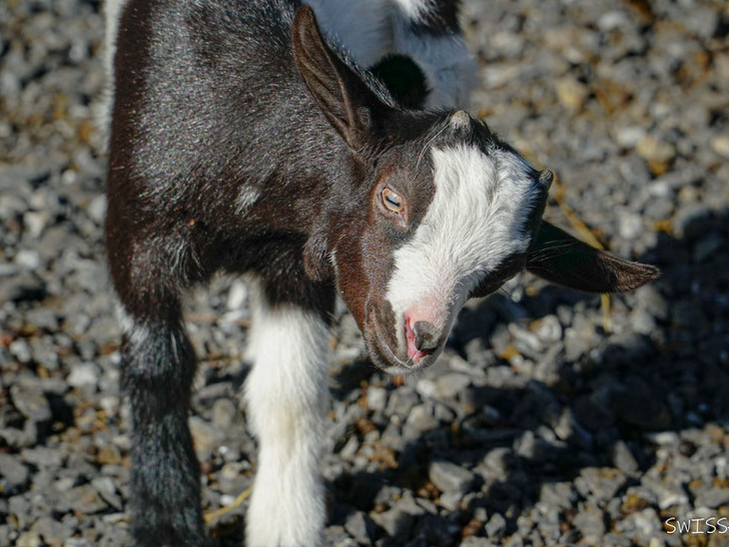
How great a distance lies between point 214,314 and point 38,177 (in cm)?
138

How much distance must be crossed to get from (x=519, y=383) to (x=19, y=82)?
357 cm

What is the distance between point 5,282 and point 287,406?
76.6 inches

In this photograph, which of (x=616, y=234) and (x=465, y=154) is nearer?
(x=465, y=154)

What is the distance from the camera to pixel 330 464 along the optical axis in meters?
4.68

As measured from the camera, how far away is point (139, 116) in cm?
389

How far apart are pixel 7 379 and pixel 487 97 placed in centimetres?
341

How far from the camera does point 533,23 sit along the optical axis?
7.15 meters

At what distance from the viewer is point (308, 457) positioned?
167 inches

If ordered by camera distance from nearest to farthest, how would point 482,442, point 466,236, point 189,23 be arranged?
point 466,236
point 189,23
point 482,442

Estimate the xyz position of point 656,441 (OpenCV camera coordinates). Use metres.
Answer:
(1.32, 0.76, 4.83)

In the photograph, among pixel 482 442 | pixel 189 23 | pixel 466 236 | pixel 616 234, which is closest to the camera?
pixel 466 236

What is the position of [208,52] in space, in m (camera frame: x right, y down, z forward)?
(-0.56, -0.80, 3.87)

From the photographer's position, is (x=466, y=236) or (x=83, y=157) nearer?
(x=466, y=236)

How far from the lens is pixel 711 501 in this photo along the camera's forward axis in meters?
4.44

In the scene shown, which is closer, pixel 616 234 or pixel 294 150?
pixel 294 150

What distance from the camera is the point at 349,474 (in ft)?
15.1

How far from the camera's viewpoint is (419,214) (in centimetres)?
317

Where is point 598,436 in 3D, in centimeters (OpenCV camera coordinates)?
(105, 73, 482)

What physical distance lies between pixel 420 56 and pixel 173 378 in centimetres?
163

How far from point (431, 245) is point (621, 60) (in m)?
4.24

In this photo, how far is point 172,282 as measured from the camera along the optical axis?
3.91 metres

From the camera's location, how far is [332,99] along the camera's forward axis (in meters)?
3.40
